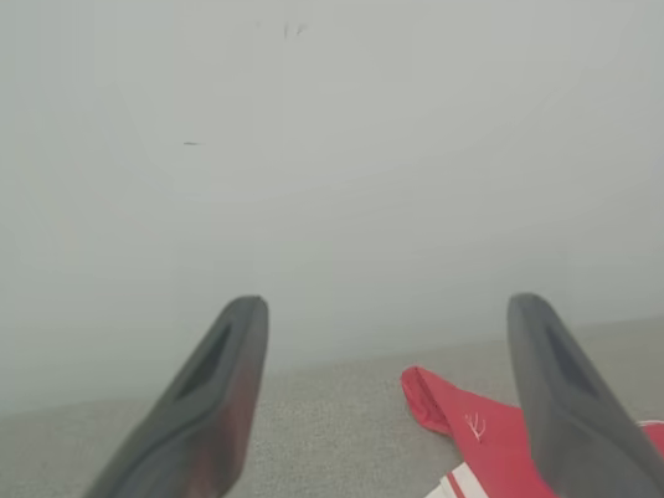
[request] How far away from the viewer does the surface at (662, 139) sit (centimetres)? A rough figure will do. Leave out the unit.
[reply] 59
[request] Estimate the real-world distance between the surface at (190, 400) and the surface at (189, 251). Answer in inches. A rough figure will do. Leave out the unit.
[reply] 21
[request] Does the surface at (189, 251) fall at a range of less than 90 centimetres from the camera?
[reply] Yes
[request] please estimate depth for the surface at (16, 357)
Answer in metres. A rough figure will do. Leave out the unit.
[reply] 0.63
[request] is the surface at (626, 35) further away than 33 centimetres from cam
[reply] Yes
